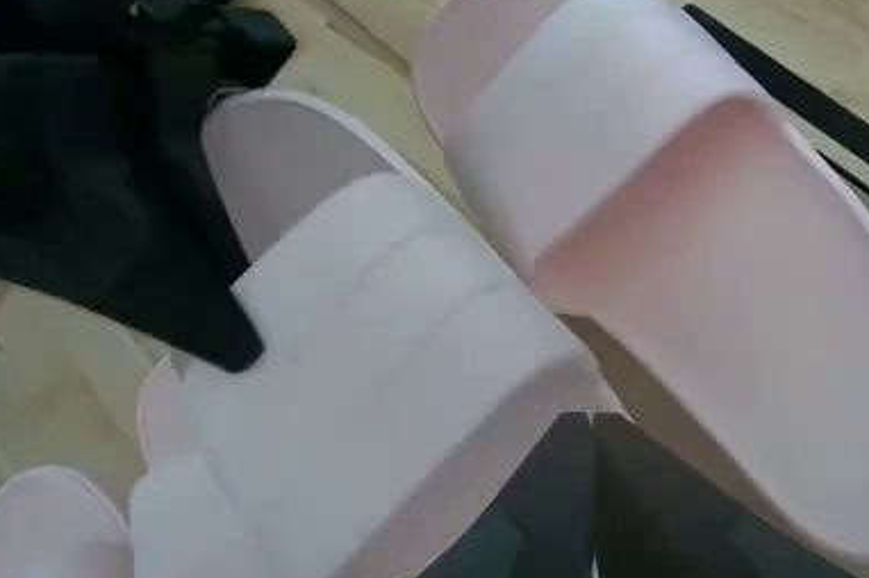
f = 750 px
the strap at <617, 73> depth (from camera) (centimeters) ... 23.8
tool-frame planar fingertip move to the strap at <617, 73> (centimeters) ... right: 1.6, up: 4.2
